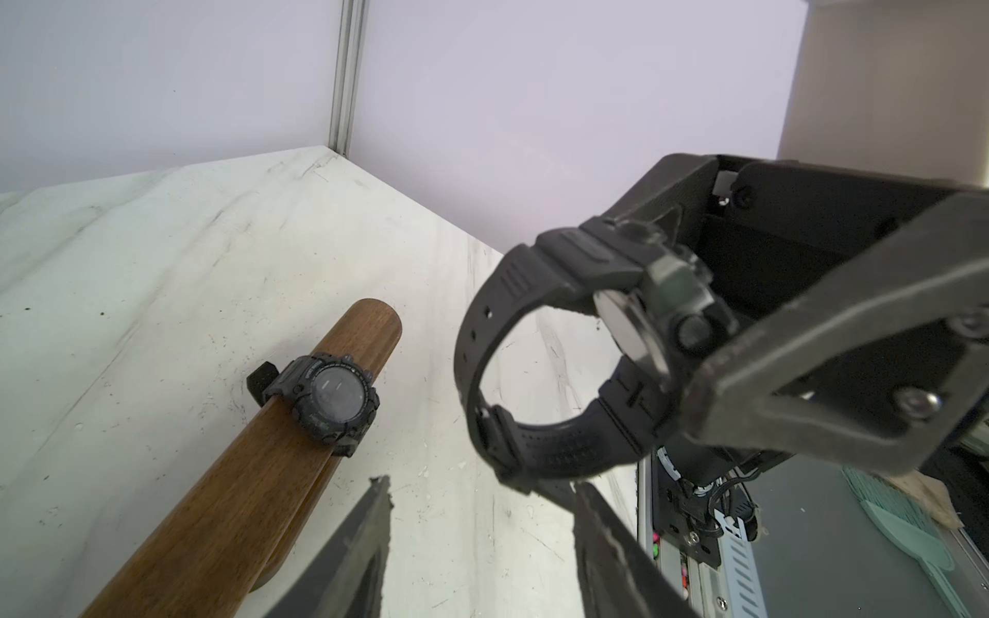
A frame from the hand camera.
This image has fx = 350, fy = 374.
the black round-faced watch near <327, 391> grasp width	6.5 centimeters.
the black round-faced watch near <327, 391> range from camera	22.0 centimeters.
